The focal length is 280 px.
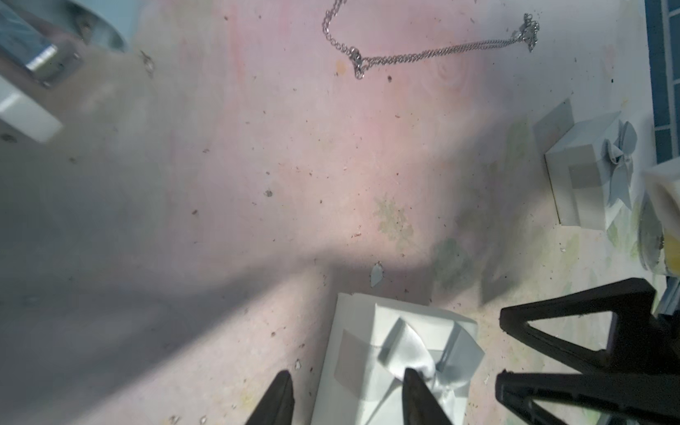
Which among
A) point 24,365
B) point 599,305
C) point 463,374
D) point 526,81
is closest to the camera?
point 24,365

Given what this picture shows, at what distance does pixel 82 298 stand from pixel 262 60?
0.110m

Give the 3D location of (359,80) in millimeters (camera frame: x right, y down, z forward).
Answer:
(11, -67, 151)

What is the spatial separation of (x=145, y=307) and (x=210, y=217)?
1.52 inches

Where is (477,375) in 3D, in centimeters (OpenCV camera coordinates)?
(10.3, 11.4, 20.3)

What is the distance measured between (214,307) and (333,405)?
0.069 m

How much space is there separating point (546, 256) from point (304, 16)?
27.0 centimetres

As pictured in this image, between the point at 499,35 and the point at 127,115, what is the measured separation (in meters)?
0.247

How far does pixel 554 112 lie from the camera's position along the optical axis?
10.02 inches

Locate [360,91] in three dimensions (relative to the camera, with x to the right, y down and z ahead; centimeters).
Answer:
(1.1, -6.1, 15.1)

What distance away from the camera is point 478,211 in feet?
0.659

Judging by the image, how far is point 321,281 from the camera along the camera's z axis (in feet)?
0.461

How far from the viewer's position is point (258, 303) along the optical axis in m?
0.126

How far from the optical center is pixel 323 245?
0.141m

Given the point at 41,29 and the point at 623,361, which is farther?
the point at 623,361

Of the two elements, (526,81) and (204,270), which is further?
(526,81)

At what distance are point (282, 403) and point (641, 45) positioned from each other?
0.577 m

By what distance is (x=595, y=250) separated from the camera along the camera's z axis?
303 millimetres

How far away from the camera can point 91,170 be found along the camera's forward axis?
0.099 meters

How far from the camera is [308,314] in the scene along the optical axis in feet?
0.449

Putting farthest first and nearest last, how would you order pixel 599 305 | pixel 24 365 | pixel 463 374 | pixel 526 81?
pixel 526 81
pixel 599 305
pixel 463 374
pixel 24 365

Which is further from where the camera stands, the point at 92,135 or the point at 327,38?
the point at 327,38

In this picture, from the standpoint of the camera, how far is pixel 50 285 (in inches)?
3.69
